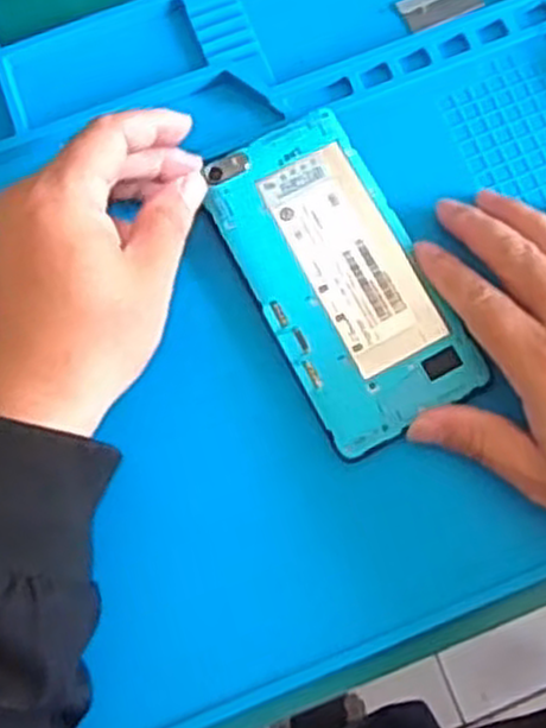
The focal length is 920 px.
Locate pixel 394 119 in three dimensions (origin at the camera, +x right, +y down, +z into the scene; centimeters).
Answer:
(5.5, -11.0, 40.3)

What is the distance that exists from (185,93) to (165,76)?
0.62 inches

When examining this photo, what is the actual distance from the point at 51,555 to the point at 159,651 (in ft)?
0.225

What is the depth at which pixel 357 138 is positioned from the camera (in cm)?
39.9

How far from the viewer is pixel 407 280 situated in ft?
1.247

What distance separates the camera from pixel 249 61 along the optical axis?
0.416 metres

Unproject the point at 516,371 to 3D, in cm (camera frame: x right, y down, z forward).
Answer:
(9.1, 0.2, 33.8)

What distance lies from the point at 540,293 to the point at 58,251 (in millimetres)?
177

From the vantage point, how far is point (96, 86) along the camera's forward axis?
42.2cm

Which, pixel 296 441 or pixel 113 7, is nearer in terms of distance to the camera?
pixel 296 441

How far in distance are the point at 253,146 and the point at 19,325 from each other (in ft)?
0.437

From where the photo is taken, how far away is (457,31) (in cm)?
41.3

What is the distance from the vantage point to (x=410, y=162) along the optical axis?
39.8cm

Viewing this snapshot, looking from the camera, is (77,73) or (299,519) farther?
(77,73)

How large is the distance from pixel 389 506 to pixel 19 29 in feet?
0.918

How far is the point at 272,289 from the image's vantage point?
38.7cm

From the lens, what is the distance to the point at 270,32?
420 mm

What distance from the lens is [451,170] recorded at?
39.8cm

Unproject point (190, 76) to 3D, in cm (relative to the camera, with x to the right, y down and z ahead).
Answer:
(-3.7, -13.1, 41.5)

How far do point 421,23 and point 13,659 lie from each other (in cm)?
31.4
